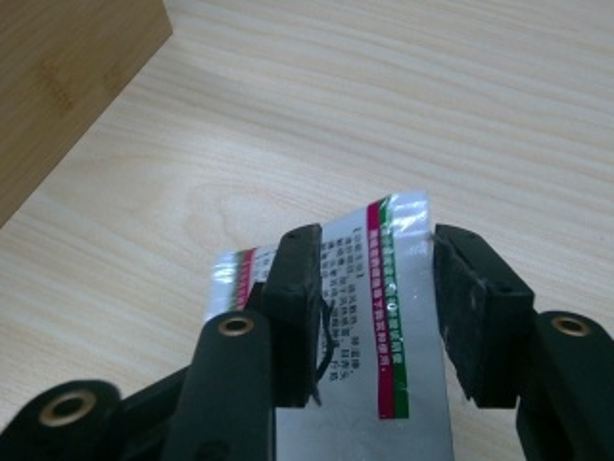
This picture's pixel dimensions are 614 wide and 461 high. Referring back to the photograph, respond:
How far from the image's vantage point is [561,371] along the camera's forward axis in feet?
0.18

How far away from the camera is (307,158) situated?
0.588 ft

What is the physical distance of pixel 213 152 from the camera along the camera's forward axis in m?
0.18

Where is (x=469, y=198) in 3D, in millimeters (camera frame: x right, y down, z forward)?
(66, -13, 165)

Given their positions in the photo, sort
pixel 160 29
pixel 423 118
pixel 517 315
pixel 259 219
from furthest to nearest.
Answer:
pixel 160 29, pixel 423 118, pixel 259 219, pixel 517 315

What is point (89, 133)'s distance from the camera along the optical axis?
7.43 inches

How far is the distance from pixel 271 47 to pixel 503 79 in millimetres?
117

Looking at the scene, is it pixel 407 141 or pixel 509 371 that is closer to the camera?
pixel 509 371

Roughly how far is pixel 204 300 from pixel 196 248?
2.1 centimetres

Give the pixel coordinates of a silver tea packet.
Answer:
[365, 317]

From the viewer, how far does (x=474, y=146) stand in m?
0.18

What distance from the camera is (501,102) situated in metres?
0.19

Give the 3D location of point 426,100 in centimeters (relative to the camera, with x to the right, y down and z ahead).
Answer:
(5.7, -6.1, 19.3)

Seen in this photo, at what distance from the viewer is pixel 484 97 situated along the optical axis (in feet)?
0.63

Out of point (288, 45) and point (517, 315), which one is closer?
point (517, 315)

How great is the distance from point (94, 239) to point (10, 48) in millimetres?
69

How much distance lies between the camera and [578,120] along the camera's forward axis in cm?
18.3
